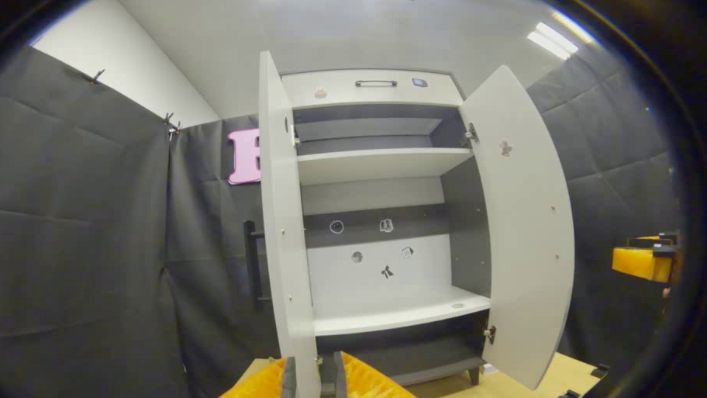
[INFO] 3D distance between the spot at pixel [134, 188] and the spot at pixel [274, 243] (inches): 12.1
[INFO] the spot at pixel [134, 188] z distance from camera (inches): 9.5
[INFO] Distance (the spot at pixel [439, 108], the spot at pixel [101, 211]) (inches): 15.8
[INFO] farther-by the spot at pixel [201, 179] vs the spot at pixel [274, 243] (inches): 8.3
[INFO] Euclidean distance the spot at pixel [208, 370] to the spot at pixel [201, 179] (inches): 13.1
[INFO] the spot at pixel [208, 370] camera depth (inches): 9.3
[INFO] the spot at pixel [439, 108] distance from lens (inches): 8.0
